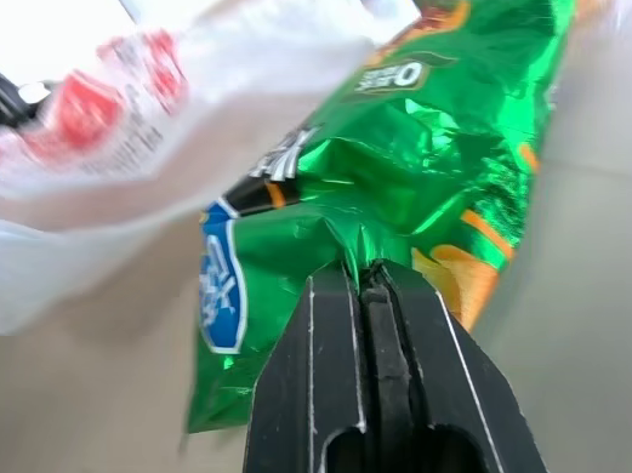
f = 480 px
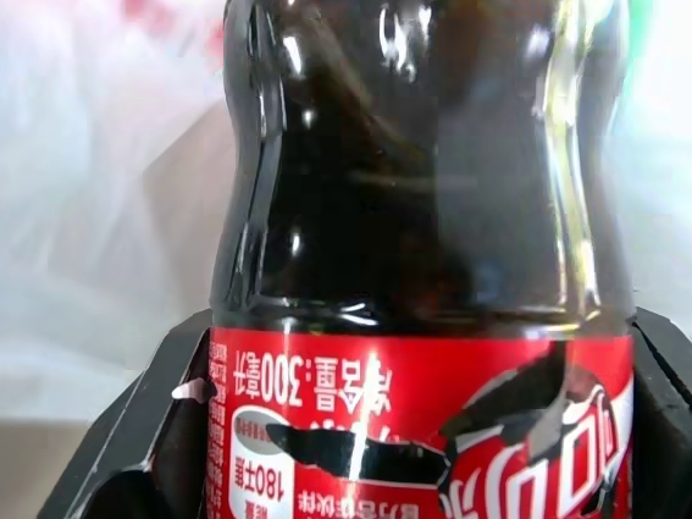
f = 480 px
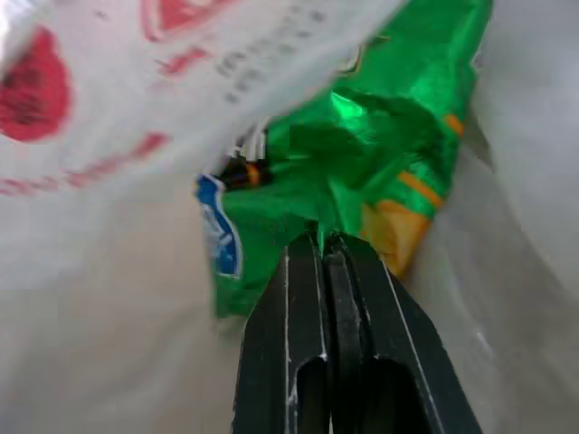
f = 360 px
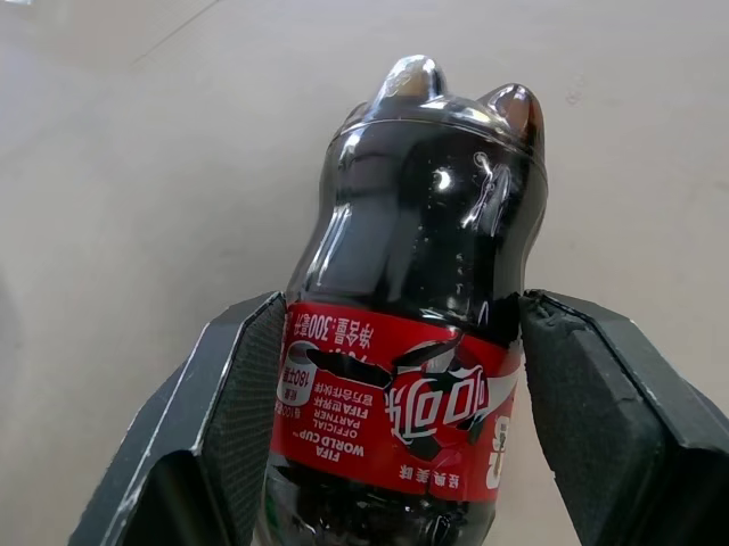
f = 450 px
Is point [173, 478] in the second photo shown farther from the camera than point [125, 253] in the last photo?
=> no
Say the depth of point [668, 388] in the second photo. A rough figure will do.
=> approximately 6 cm
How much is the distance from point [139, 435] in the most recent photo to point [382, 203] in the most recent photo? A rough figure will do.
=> approximately 7 cm
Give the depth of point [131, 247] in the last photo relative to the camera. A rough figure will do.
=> approximately 15 cm
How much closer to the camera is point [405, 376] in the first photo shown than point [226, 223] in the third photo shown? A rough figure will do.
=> 6 cm
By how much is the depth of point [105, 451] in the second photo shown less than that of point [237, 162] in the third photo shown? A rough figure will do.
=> 7 cm
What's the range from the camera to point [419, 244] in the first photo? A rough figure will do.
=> approximately 12 cm
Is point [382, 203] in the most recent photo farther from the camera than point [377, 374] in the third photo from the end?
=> yes
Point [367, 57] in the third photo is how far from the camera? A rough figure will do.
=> approximately 11 cm
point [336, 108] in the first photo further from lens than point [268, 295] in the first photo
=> yes
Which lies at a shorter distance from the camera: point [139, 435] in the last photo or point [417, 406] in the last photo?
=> point [139, 435] in the last photo
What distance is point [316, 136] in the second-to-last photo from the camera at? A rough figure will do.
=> approximately 11 cm
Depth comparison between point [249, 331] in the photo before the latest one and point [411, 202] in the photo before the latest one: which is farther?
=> point [411, 202] in the photo before the latest one
